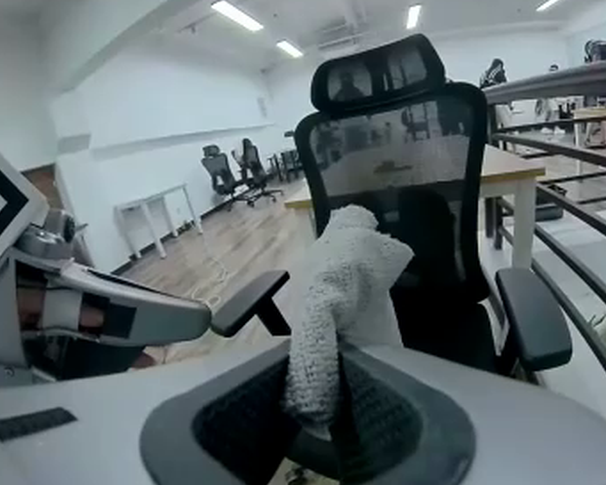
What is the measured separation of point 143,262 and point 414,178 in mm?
3355

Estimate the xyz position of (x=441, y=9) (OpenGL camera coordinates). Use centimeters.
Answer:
(275.2, 459.0, -373.7)

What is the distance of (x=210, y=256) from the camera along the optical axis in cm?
276.5

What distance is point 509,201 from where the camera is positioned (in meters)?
1.158

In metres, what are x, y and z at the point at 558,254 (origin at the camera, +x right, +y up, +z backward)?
(0.871, -0.072, -0.700)

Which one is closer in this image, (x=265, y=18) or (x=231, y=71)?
(x=265, y=18)

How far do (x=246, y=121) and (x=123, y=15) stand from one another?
13.460 feet

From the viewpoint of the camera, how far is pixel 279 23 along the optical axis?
416.3 cm

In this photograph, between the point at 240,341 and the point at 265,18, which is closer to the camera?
the point at 240,341

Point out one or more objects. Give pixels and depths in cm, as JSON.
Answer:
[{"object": "white cloth", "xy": [338, 288], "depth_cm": 11.3}]

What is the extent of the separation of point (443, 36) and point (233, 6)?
421.2 cm

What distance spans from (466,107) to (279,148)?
6.035 meters

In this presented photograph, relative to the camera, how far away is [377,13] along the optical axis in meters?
4.254

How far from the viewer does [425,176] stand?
1.988 feet

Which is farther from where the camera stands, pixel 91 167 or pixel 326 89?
pixel 91 167

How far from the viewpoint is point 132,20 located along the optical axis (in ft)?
4.648

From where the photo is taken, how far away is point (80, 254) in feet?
8.306

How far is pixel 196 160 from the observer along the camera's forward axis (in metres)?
4.211
